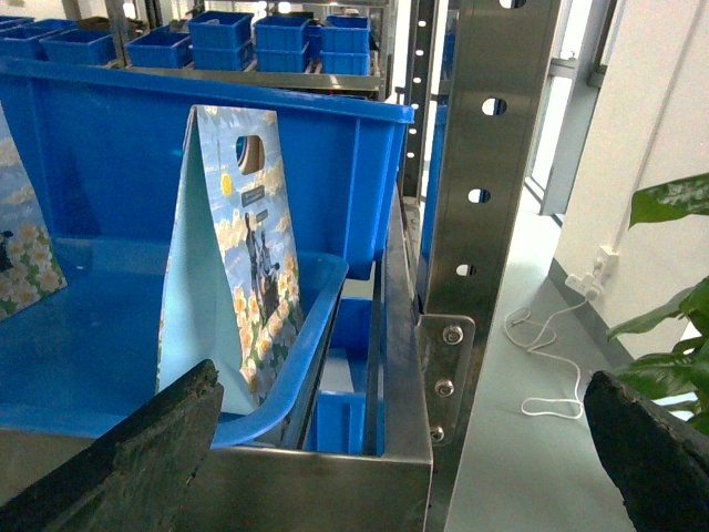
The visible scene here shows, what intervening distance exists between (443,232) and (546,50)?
0.348 ft

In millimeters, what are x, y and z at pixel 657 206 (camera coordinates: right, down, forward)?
(549, -125, 810)

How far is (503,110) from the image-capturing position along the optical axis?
22.7 cm

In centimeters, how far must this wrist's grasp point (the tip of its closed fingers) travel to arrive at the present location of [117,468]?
5.7

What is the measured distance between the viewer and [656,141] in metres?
1.173

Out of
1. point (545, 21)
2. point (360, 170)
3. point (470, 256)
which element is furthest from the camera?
point (360, 170)

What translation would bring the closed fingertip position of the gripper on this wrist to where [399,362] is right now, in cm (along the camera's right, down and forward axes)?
(1.3, 2.7, 14.7)

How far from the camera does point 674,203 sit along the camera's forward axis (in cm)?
79.6

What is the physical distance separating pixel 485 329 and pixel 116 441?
255 millimetres

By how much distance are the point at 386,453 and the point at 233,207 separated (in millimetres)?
130

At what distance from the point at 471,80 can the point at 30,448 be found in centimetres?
25.6

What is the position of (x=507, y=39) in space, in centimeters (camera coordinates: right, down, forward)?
(7.1, -11.2, 21.0)

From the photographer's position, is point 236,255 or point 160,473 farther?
point 236,255

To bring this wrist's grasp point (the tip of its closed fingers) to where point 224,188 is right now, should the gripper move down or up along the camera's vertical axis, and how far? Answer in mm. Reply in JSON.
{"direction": "up", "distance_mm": 62}

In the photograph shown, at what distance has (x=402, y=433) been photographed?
0.199 metres

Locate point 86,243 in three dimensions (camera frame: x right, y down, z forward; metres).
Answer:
(-0.256, -0.029, 0.416)

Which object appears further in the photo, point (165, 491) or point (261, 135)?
point (261, 135)

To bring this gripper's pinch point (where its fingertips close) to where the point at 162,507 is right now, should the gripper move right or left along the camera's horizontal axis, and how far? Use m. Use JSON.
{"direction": "left", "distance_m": 0.043}

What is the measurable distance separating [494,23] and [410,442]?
19.7 cm

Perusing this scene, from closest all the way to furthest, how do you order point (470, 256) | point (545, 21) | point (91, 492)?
point (91, 492), point (545, 21), point (470, 256)

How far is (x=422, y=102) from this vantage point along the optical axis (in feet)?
2.637

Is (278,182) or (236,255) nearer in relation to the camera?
(236,255)

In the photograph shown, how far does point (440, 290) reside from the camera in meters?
0.281

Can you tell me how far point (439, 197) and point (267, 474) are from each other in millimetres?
166

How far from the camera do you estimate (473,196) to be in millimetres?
251

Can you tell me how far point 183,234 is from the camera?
0.617 feet

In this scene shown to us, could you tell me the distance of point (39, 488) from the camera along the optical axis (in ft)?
0.208
